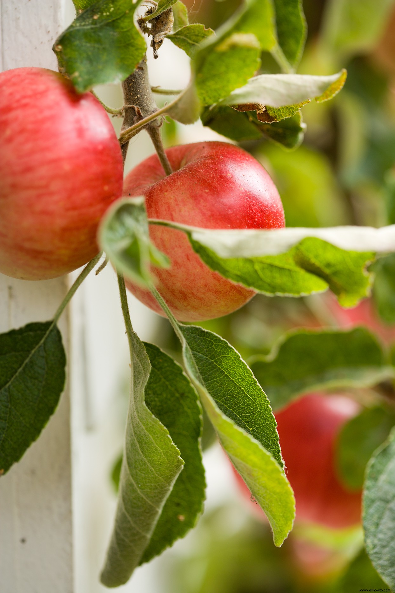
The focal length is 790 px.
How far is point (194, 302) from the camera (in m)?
0.311
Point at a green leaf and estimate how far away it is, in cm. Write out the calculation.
Position in the image: (240, 419)
Edges: (153, 289), (291, 527)
Span in pixels = √((291 − 153)² + (527 − 289)²) = 275 px
Real span ≈ 10.7 cm
Depth = focal length × real span / span in pixels = 790 × 10.7 / 275 = 30.7 cm
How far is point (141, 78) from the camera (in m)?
0.319
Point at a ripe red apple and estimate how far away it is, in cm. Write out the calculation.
Position in the image: (204, 206)
Edges: (184, 319), (216, 141)
Span in pixels = √((216 − 184)² + (319 − 141)²) = 181 px
Real span ≈ 7.1 cm
Depth = focal length × real span / span in pixels = 790 × 7.1 / 181 = 31.0 cm
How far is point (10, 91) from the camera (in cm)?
27.5
